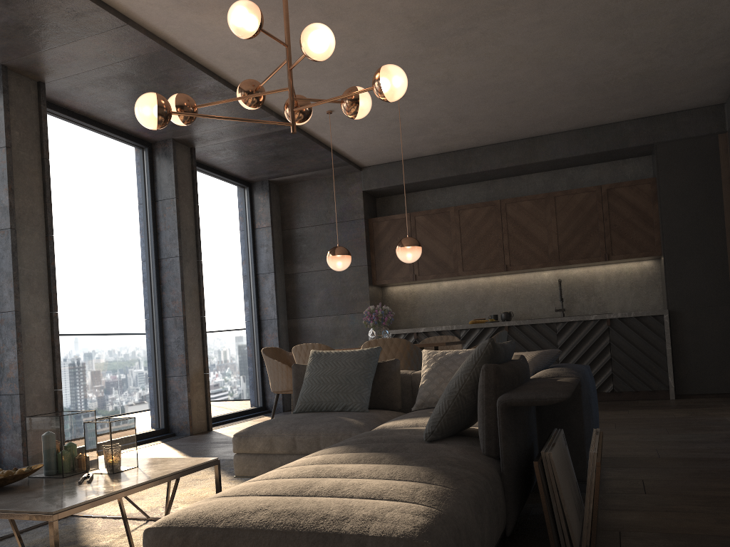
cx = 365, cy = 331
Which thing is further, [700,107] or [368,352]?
[700,107]

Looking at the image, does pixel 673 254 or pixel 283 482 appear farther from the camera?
pixel 673 254

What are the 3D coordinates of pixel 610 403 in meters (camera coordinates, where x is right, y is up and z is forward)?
(2.60, -0.77, 6.68)

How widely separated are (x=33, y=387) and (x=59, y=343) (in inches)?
15.7

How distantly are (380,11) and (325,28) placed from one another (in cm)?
119

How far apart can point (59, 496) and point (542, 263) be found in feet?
20.2

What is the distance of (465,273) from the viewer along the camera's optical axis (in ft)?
25.2

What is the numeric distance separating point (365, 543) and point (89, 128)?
5.44 m

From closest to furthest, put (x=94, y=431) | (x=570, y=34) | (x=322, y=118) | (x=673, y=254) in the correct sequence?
1. (x=94, y=431)
2. (x=570, y=34)
3. (x=322, y=118)
4. (x=673, y=254)

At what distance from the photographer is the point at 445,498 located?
1.78m

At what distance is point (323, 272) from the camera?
8.22 m

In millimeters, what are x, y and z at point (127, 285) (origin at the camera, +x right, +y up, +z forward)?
(-2280, 434, 6038)

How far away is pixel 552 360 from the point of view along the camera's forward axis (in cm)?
347

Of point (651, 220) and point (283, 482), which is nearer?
point (283, 482)

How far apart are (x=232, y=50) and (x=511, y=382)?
359 cm

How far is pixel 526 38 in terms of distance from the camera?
15.9 feet

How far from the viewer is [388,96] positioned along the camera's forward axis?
3343 millimetres

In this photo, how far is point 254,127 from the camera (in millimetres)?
6222

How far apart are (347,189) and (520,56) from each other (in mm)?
3339

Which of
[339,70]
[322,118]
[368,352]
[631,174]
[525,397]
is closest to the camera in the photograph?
[525,397]

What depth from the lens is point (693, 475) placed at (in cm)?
327

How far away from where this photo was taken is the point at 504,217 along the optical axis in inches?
295

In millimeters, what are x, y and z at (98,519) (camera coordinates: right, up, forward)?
(-1312, -927, 3094)
